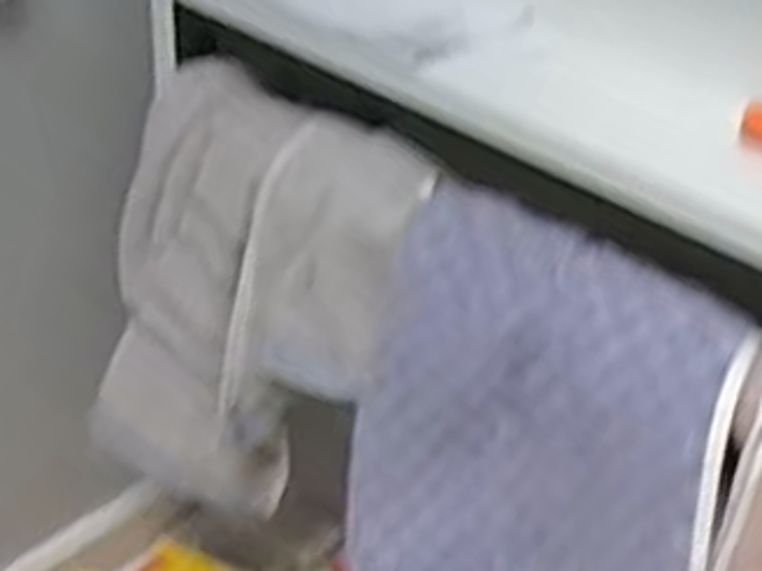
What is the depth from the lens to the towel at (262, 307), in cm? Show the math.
Edges: (315, 110), (181, 496)
Real size parallel to the image plane ≈ 20.6 cm
Size in pixels = √((315 - 181)² + (496 - 110)²) = 409 px
Focal length ≈ 1370 px
Distance from the camera = focal length × real size / size in pixels = 1370 × 20.6 / 409 = 69.0 cm
